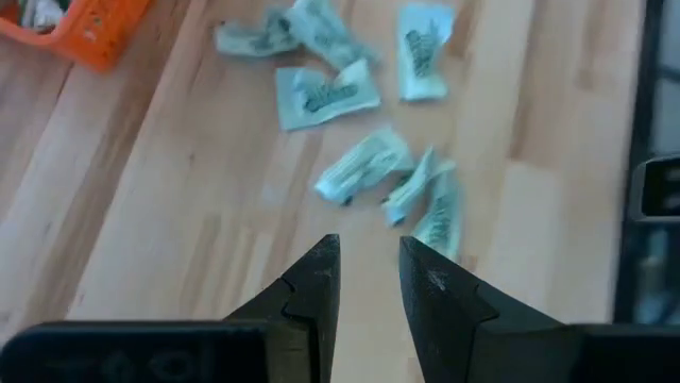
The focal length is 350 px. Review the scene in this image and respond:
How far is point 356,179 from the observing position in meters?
0.199

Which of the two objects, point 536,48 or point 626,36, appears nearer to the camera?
point 536,48

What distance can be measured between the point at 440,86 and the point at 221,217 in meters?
0.158

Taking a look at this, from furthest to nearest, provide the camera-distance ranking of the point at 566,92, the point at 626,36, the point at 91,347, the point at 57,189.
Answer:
the point at 626,36 > the point at 566,92 > the point at 57,189 > the point at 91,347

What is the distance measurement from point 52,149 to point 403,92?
7.89 inches

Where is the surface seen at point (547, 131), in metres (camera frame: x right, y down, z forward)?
(0.145, -0.045, 0.241)

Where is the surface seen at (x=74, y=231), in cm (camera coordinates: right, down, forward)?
(-13.8, 1.9, 17.5)

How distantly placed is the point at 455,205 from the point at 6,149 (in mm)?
248

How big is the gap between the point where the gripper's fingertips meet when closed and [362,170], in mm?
96

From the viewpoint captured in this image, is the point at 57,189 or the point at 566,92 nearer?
the point at 57,189

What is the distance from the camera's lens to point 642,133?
10.17 inches

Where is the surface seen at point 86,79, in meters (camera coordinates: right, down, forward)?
(-0.141, -0.063, 0.187)

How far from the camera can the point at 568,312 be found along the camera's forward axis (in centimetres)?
22.3

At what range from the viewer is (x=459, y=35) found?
0.784ft

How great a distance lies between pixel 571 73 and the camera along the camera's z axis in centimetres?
25.4

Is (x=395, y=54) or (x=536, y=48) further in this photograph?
(x=536, y=48)

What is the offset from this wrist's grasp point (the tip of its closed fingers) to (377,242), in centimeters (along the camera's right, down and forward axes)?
(1.1, 0.9, 9.5)

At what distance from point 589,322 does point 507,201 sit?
9.8 cm

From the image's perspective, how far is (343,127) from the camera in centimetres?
21.1

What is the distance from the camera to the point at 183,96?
0.642 feet

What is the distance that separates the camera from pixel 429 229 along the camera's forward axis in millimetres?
210

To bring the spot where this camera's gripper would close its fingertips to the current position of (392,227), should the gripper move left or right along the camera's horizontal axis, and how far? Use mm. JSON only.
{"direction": "right", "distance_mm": 20}

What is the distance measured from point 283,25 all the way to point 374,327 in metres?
0.186

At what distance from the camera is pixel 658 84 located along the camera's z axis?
0.885 ft

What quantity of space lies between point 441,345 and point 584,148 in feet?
0.784

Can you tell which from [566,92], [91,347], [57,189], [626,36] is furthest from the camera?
[626,36]

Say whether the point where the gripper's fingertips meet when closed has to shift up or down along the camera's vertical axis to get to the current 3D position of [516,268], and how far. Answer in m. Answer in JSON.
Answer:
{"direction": "down", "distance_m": 0.028}
